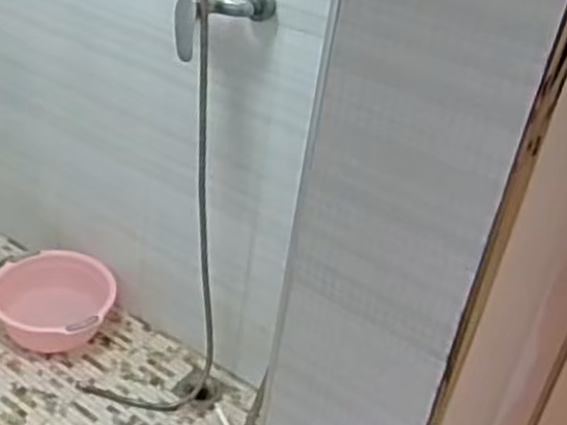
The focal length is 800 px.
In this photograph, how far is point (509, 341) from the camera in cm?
144.9

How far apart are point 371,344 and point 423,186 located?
191mm

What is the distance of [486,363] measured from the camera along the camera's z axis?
1.50 meters

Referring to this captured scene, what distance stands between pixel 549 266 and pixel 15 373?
113.8 centimetres

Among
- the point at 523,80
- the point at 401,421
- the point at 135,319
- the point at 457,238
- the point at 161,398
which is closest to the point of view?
the point at 523,80

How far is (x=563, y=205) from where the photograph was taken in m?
1.31

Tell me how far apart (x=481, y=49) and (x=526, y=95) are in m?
0.05

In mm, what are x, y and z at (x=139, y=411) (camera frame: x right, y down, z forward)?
(-315, 433, 1743)

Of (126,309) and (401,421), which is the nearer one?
(401,421)

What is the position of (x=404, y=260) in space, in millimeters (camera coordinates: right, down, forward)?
(110, 44, 757)

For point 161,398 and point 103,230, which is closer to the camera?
point 161,398

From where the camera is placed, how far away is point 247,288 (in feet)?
5.69

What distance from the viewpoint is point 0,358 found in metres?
1.79

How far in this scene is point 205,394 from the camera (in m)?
1.79

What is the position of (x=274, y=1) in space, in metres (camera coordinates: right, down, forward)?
(-0.017, -0.364, 1.387)

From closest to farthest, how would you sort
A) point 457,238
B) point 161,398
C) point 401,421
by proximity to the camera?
point 457,238 → point 401,421 → point 161,398

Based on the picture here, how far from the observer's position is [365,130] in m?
0.73

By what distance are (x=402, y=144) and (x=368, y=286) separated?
0.15 meters

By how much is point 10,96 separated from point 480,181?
1.59m

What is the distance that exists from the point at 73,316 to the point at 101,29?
0.66 meters

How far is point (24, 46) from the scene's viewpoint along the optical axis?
1905 millimetres

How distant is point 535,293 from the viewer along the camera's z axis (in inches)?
54.91

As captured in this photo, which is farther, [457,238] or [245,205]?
[245,205]
